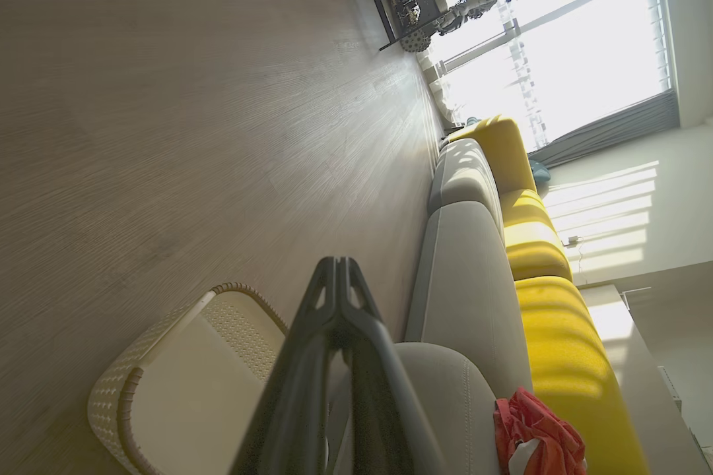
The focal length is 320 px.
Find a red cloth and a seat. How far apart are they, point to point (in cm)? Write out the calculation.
Red cloth: at (525, 419), depth ≈ 58.5 cm
Seat: at (576, 386), depth ≈ 126.6 cm
Gap in the image plane ≈ 66.0 cm
Depth gap = 126.6 - 58.5 = 68.1 cm
Distance = sqrt(gap in the image plane^2 + depth gap^2) = sqrt(66.0^2 + 68.1^2) = 94.8 cm
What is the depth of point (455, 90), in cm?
360.8
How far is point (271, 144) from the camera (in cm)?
85.6
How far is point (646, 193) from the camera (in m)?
2.562
